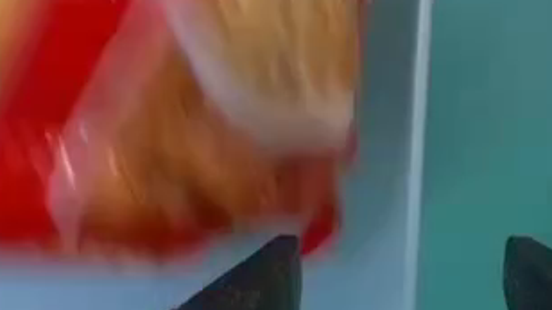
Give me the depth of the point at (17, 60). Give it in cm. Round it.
That's 10 centimeters.

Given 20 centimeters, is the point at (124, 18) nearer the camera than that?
Yes.

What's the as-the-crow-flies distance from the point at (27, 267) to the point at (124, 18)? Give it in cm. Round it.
Estimated: 11 centimeters.

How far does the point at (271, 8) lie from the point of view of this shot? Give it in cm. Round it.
Estimated at 10 centimeters.

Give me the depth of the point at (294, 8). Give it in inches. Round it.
I'd estimate 4 inches.

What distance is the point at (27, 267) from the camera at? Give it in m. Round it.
I'd say 0.18 meters.

